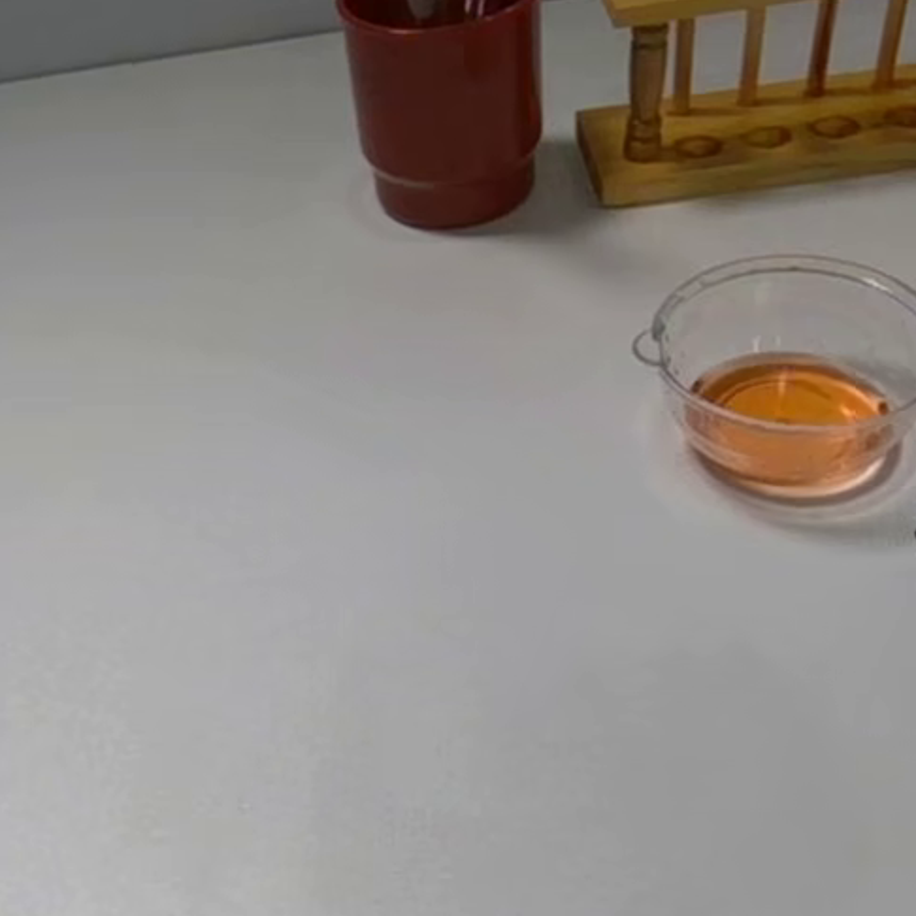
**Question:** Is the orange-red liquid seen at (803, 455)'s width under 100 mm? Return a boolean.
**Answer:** true

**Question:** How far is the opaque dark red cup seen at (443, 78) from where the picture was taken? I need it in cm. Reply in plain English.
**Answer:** In this image, the depth of the opaque dark red cup seen at (443, 78) is roughly 46.6 cm.

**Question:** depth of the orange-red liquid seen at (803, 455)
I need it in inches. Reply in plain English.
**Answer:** The orange-red liquid seen at (803, 455) sits 14.4 in from the camera.

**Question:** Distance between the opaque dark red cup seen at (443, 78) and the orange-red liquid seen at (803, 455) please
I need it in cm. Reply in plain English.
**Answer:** The 3D distance between the opaque dark red cup seen at (443, 78) and the orange-red liquid seen at (803, 455) comes to 20.9 cm.

